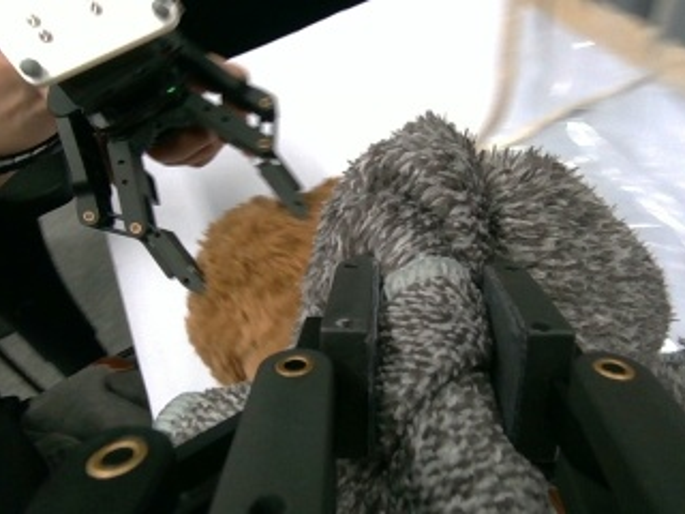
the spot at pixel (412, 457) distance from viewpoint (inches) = 2.8
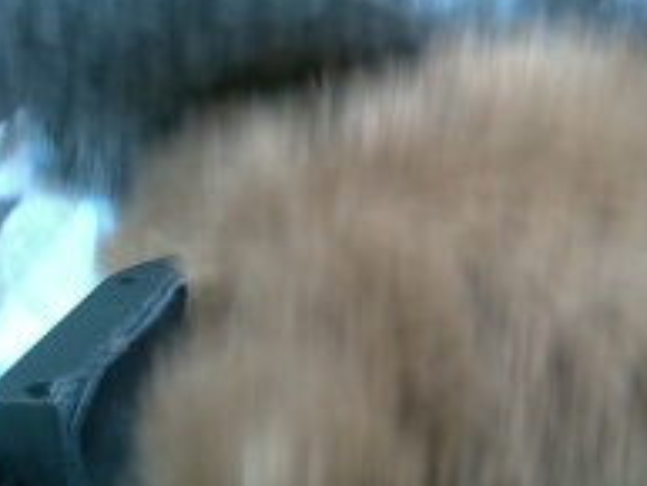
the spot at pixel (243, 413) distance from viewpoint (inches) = 2.8
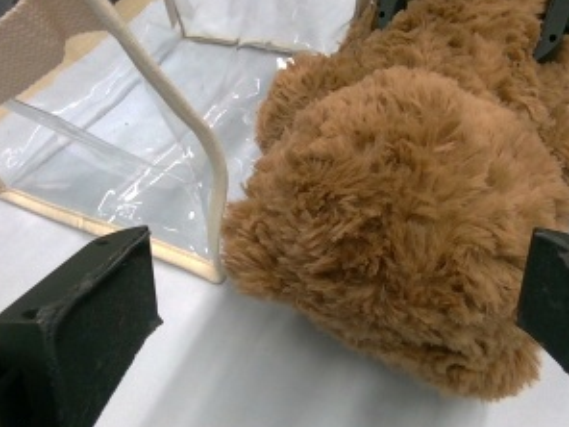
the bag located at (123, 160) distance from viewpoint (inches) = 13.3
